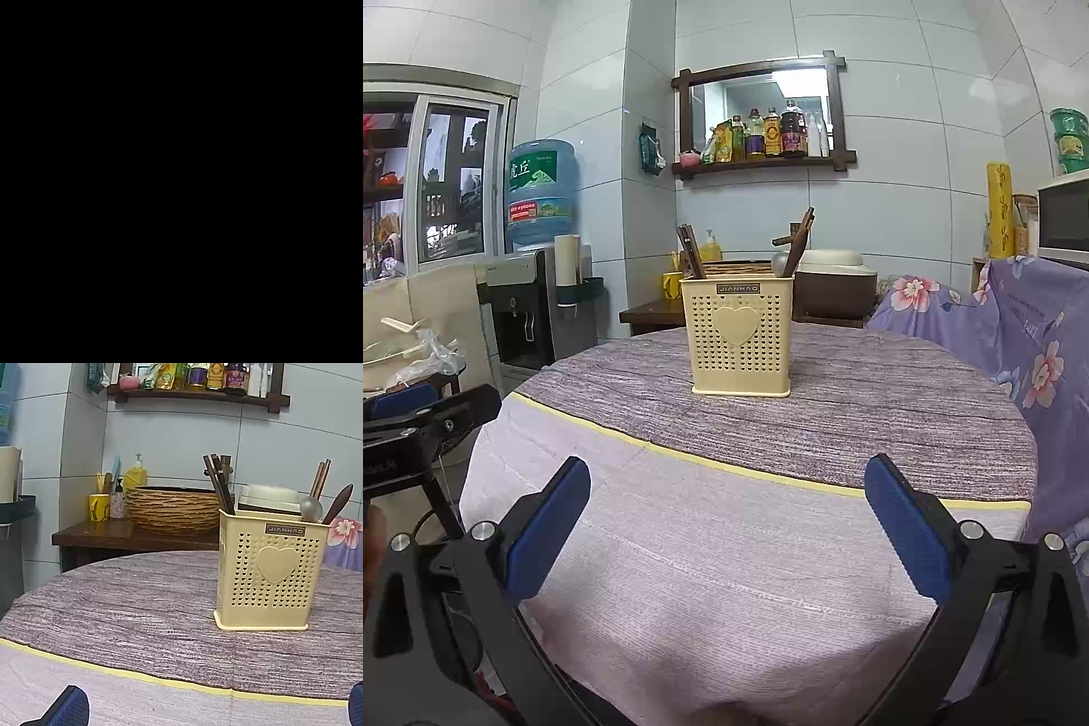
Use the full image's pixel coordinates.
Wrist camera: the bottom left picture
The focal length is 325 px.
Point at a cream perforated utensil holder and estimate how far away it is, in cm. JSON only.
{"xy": [268, 573], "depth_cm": 41.6}
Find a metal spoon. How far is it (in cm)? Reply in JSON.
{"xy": [311, 507], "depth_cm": 43.4}
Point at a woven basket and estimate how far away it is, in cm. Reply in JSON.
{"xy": [173, 507], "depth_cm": 95.8}
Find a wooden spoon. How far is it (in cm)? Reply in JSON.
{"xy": [340, 502], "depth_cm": 39.0}
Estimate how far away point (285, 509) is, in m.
0.903
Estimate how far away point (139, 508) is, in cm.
99.4
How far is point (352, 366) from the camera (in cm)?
113.6
